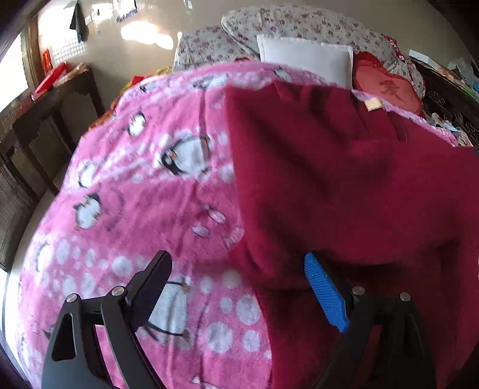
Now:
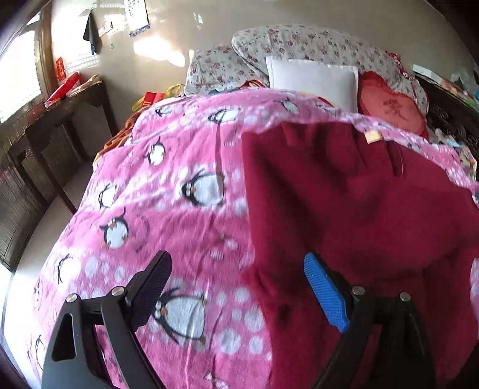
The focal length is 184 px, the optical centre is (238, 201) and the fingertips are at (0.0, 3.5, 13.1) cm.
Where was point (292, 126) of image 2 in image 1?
[286, 86]
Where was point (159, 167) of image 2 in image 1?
[138, 137]
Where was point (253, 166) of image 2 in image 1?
[242, 124]
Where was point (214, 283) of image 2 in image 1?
[197, 265]
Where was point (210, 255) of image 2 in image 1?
[192, 231]
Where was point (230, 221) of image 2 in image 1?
[216, 189]
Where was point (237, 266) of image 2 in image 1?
[224, 243]
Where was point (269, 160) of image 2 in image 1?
[262, 118]
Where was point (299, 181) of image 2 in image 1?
[296, 142]
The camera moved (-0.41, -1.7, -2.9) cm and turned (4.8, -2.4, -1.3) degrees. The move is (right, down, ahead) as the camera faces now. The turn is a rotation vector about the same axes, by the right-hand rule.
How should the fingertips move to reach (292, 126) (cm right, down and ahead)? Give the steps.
Same point in image 1: (286, 86)
Lens distortion: too large to triangulate
Depth by eye ≈ 19.4 cm
Right of the camera ≈ 6.3 cm
Down from the camera ≈ -8.7 cm
Offset = (right, down, depth) - fingertips = (6.3, -8.7, 19.4) - (0.0, 3.5, 13.1) = (6.3, -12.2, 6.3) cm
Between the fingers? no
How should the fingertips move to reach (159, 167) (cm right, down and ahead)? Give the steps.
Same point in image 1: (138, 137)
Lens distortion: too large to triangulate
Depth by eye ≈ 23.1 cm
Right of the camera ≈ -10.8 cm
Down from the camera ≈ -4.6 cm
Offset = (right, down, depth) - fingertips = (-10.8, -4.6, 23.1) - (0.0, 3.5, 13.1) = (-10.8, -8.1, 10.0) cm
Between the fingers? no
